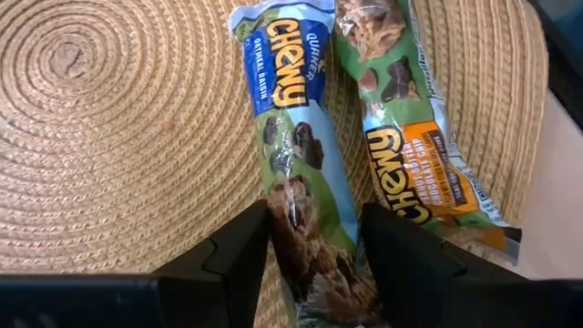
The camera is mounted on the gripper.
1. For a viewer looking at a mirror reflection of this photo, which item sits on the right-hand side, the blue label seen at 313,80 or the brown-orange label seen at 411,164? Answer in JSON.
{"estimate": "the blue label"}
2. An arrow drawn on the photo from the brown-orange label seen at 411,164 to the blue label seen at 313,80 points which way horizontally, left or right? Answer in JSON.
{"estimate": "left"}
